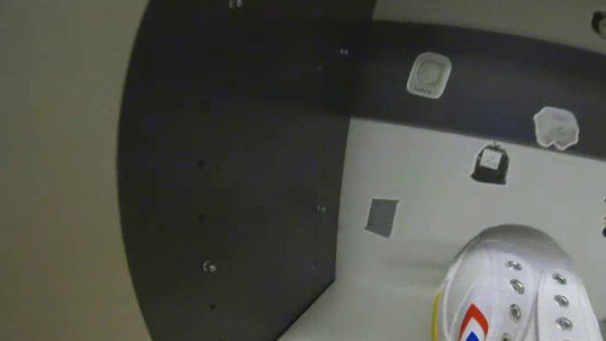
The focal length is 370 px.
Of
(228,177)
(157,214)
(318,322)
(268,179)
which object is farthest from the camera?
(318,322)

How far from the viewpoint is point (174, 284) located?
17.3 centimetres

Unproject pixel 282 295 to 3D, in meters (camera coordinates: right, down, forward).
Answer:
(-0.024, 0.115, 0.287)

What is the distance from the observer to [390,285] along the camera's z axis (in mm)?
376

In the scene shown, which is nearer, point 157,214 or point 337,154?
point 157,214

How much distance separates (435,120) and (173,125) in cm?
25.6

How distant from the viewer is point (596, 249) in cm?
26.2

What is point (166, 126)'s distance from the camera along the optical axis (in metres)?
0.154

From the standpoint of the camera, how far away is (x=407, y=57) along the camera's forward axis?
13.14 inches

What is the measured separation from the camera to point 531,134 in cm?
28.5

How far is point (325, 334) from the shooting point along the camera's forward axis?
0.957ft

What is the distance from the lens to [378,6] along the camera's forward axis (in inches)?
13.26

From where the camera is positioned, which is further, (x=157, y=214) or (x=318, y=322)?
(x=318, y=322)

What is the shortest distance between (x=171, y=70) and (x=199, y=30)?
0.96 inches

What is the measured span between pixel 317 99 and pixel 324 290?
23.0 centimetres

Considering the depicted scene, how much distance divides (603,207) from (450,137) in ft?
0.585

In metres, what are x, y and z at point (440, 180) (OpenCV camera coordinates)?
(0.135, 0.011, 0.335)
